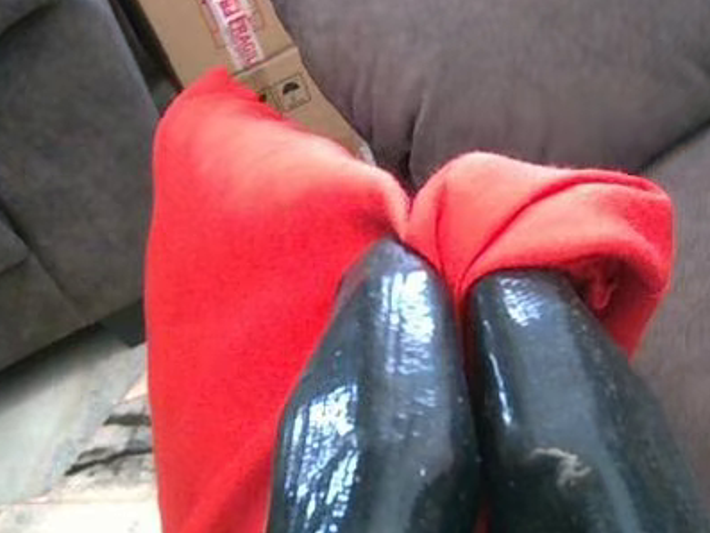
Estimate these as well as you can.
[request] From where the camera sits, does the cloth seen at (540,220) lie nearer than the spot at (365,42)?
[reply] Yep.
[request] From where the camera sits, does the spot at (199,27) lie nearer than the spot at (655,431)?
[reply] Nope.
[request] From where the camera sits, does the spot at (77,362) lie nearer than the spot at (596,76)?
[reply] Nope.
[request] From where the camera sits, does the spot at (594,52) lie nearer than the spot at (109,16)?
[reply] Yep.
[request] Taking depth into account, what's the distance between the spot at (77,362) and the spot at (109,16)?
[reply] 48.0 cm.
